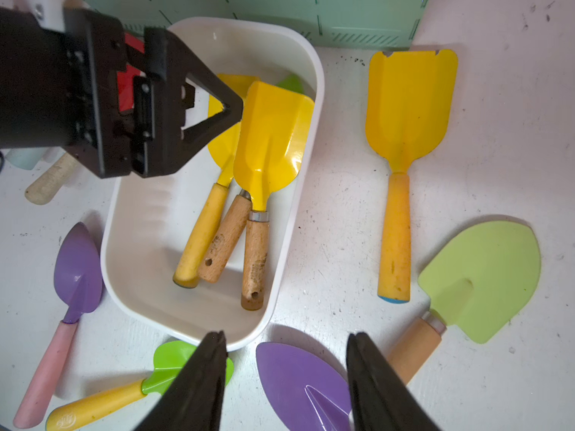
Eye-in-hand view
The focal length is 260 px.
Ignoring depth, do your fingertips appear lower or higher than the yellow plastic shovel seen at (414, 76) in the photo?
Lower.
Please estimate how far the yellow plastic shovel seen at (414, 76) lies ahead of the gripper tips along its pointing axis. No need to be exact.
Roughly 19 cm.
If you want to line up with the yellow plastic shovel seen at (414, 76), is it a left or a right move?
Right.
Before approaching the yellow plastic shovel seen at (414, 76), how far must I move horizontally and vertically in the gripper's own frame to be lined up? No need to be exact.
Right 11 cm, up 8 cm.
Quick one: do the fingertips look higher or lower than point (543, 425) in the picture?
Higher.
